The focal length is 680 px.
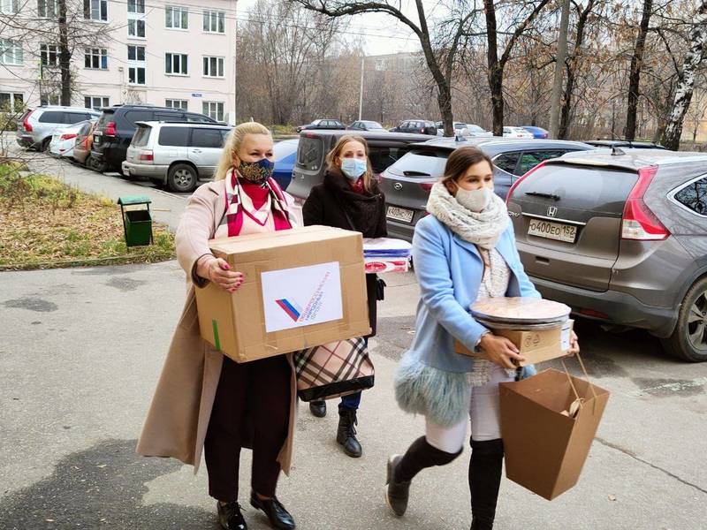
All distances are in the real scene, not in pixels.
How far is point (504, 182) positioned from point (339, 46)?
62.2 m

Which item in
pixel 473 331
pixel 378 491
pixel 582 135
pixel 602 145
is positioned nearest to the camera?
pixel 473 331

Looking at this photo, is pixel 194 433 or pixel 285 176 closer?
pixel 194 433

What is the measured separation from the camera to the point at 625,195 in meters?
5.29

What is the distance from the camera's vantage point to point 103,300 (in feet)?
22.6

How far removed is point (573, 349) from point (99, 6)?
5374cm

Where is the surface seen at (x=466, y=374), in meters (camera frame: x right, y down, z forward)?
(0.46, 0.44, 2.75)

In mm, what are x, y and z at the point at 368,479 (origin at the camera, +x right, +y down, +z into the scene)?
(77, 1125, 3549)

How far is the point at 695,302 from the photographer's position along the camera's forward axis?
5.54 m

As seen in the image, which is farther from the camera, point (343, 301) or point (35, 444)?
point (35, 444)

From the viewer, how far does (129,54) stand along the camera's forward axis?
2093 inches

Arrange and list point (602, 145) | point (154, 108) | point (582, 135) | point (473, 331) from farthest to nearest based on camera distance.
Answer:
point (582, 135) > point (154, 108) > point (602, 145) > point (473, 331)

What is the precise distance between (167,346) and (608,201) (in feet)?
12.3

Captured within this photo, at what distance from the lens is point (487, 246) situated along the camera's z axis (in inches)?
109

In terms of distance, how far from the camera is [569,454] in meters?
2.48

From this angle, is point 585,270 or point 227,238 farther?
point 585,270

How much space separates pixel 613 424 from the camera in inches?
172

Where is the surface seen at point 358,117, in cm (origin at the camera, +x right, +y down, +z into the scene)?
(50, -1517, 6969)

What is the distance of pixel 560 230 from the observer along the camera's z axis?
570 cm

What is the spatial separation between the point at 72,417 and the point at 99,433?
31 centimetres

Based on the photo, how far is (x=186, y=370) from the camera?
9.29ft

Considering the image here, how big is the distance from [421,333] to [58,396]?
2773 mm

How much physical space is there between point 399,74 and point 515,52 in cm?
5359
